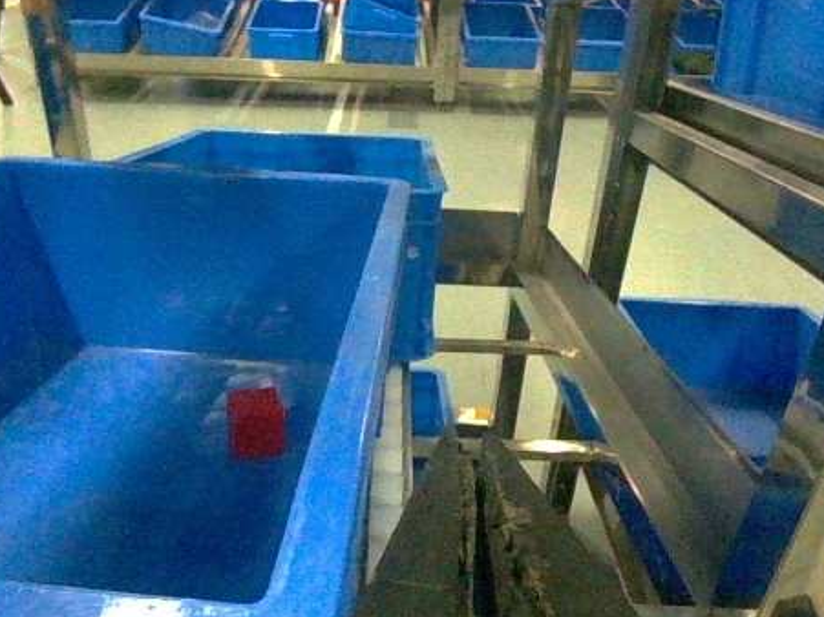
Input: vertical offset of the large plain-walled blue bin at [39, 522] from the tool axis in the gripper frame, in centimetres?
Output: 28.1 cm down
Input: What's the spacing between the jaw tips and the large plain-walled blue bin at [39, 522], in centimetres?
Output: 43.6 cm
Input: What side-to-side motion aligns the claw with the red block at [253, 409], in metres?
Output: 0.117 m left
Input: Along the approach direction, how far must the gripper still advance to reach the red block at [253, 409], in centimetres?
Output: 31.7 cm
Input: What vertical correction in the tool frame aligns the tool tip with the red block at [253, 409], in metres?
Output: 0.258 m down
